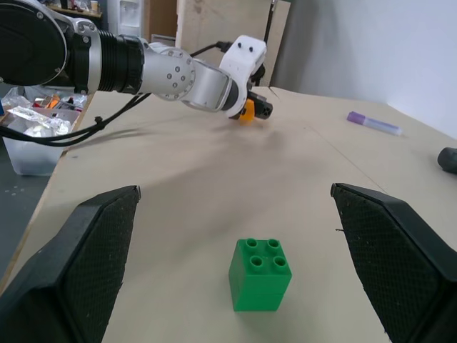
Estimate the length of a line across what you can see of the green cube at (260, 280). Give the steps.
True span ≈ 4.8 cm
Opposite edges: (260, 239), (260, 311)
Apparent span = 311 - 239 = 72 px
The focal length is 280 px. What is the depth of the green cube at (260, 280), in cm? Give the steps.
Depth = focal length * true span / apparent span = 280 * 4.8 / 72 = 18.7 cm
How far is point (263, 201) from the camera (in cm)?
30.3
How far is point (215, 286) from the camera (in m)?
0.204
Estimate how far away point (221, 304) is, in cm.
19.2
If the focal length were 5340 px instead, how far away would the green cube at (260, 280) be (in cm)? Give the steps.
Depth = focal length * true span / apparent span = 5340 * 4.8 / 72 = 356.0 cm
